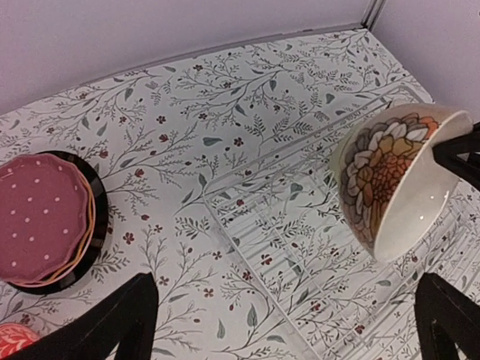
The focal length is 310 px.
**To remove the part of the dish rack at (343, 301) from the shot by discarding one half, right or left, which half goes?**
Right

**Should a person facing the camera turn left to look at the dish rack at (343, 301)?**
Yes

